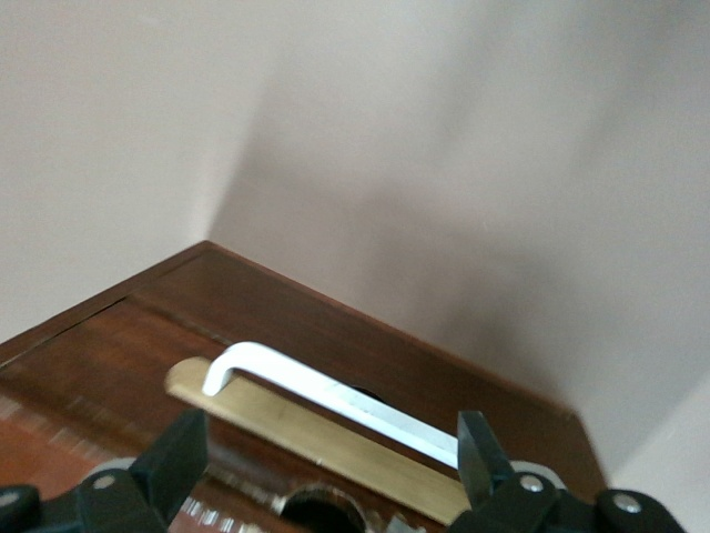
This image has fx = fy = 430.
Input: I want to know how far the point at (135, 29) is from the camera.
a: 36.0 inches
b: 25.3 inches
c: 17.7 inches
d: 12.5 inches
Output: d
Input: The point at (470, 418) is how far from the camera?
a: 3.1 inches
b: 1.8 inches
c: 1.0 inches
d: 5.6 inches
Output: d
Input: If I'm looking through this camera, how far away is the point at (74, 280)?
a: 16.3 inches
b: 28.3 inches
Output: a
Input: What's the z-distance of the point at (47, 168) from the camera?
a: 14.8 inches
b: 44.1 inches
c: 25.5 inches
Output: a
